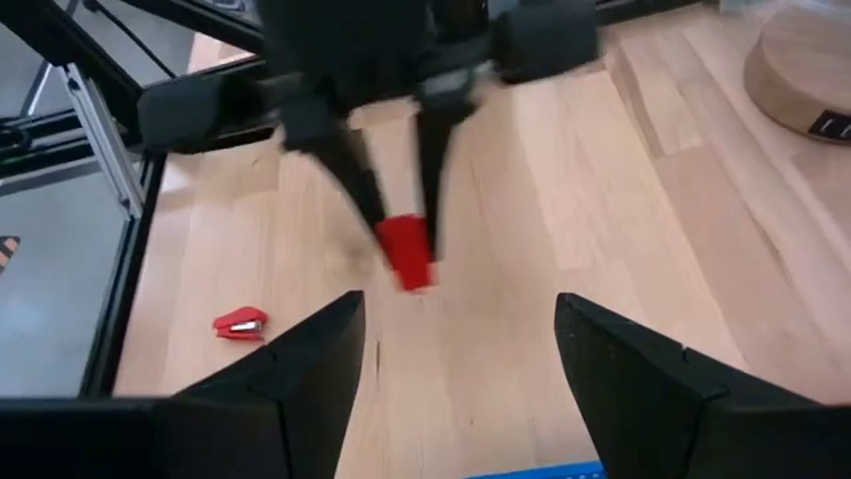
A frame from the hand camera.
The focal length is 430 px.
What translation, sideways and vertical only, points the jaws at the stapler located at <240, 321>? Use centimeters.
Left by 15.6 cm; down by 12.5 cm

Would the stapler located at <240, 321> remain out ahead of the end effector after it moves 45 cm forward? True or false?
False

